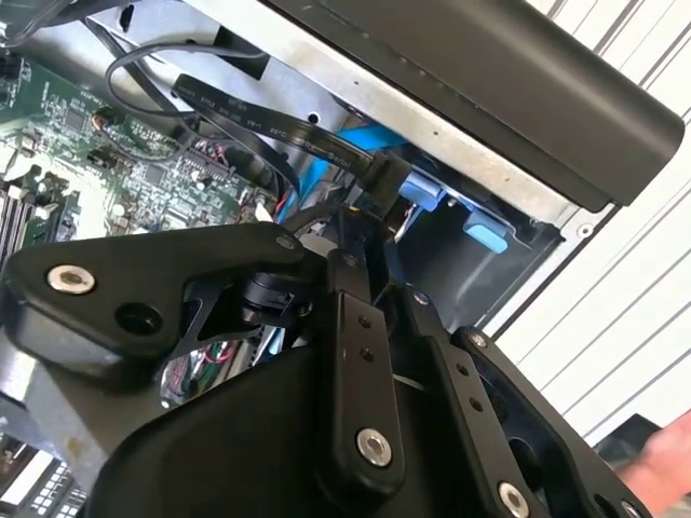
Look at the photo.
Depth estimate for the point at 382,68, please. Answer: ~12.2 cm
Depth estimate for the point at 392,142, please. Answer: ~14.2 cm
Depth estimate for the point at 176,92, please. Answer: ~15.3 cm
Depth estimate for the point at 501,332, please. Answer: ~16.4 cm
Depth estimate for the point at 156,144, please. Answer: ~28.5 cm
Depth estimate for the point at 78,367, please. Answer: ~6.5 cm
